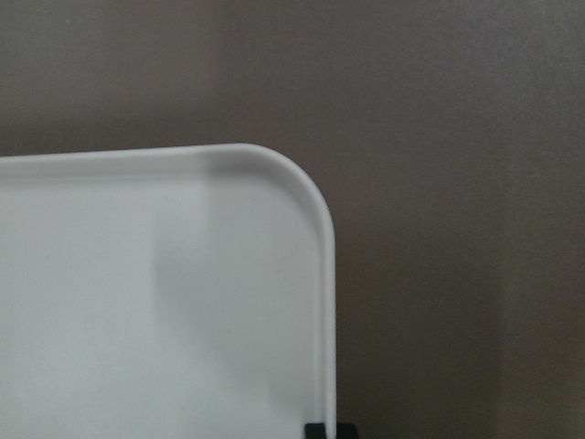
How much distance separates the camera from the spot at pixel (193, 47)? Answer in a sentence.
From the lens, the spot at pixel (193, 47) is about 21.2cm away.
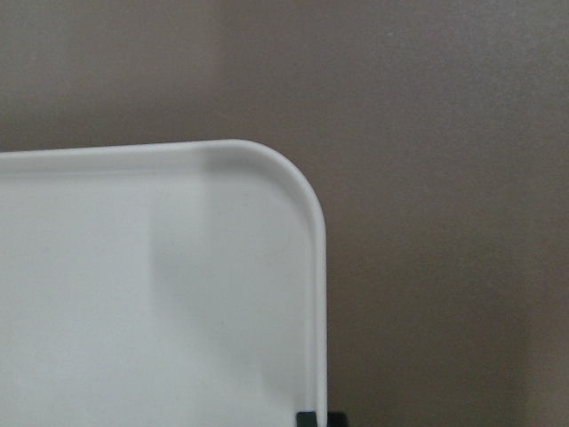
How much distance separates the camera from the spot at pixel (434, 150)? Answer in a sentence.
From the lens, the spot at pixel (434, 150) is about 18.9cm away.
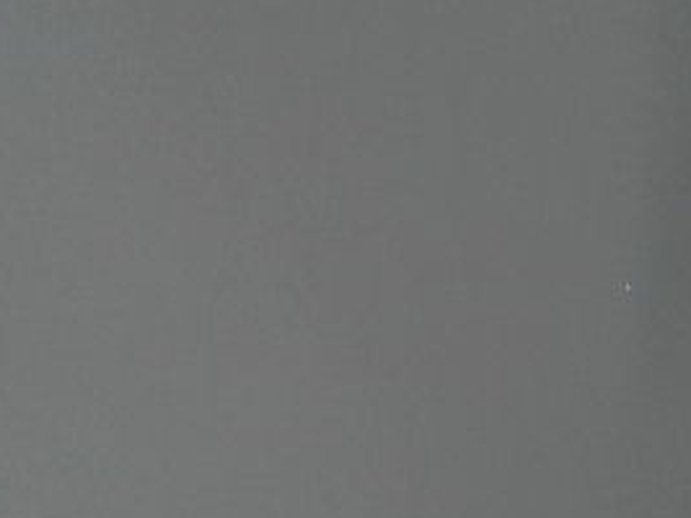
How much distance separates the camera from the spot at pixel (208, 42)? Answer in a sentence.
From the lens, the spot at pixel (208, 42) is about 35.1cm away.
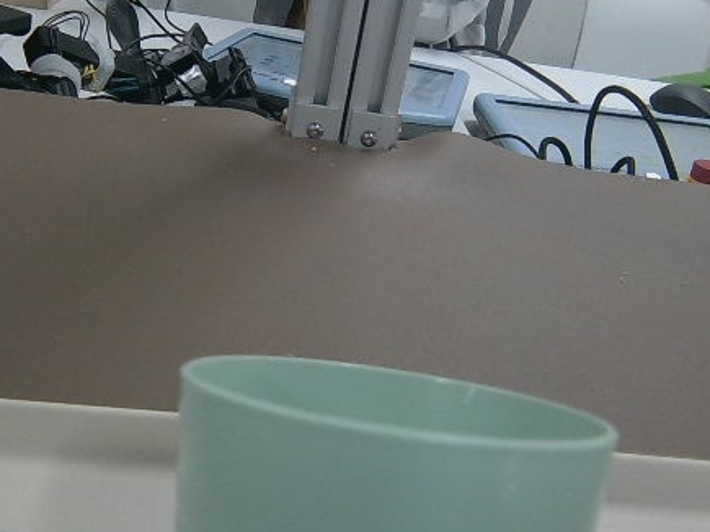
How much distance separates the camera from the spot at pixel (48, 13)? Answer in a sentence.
From the lens, the spot at pixel (48, 13) is about 99.0cm away.
